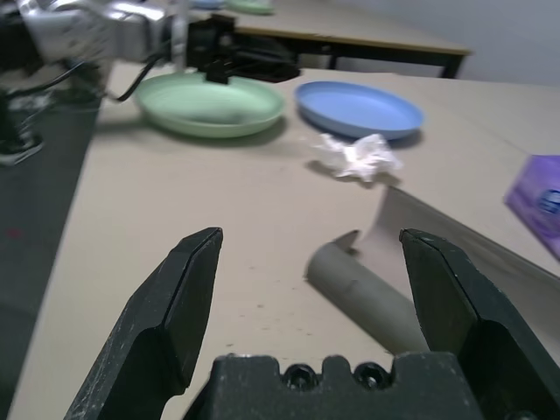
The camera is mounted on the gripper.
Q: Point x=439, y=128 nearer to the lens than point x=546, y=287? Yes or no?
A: no
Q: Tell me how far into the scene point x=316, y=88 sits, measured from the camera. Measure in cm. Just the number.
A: 55.2
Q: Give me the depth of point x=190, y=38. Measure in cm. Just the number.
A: 33.3
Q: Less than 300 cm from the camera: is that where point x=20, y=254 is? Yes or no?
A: yes
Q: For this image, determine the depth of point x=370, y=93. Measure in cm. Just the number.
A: 56.7
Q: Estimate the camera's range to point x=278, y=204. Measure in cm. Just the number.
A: 30.1
